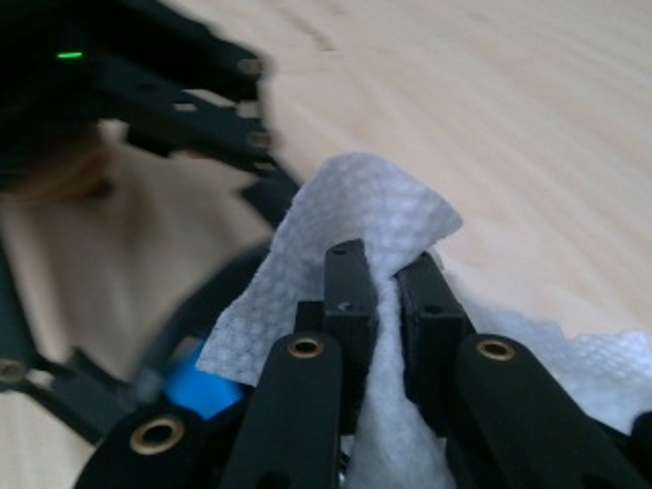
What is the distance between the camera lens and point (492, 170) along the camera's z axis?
17.9 centimetres

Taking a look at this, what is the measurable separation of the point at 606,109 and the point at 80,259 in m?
0.23

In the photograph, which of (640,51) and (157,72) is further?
(640,51)

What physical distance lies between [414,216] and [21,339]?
9.0 centimetres

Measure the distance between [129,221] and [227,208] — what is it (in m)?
0.04

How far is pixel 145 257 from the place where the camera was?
17.2 cm

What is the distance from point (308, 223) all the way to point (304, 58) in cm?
17.0

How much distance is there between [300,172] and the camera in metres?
0.19

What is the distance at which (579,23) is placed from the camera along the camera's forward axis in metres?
0.23

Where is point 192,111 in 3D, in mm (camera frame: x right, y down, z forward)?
(-36, -36, 121)

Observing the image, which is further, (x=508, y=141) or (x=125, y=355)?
(x=508, y=141)

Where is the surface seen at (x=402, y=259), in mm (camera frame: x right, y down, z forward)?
(16, 3, 92)

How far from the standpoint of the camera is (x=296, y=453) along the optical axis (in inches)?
1.94

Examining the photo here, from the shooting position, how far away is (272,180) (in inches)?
5.52

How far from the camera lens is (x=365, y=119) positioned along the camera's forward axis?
0.20m

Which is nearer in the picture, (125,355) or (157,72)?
(157,72)

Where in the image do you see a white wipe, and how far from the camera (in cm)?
(367, 212), 9.6 cm

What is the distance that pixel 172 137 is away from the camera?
12.8cm
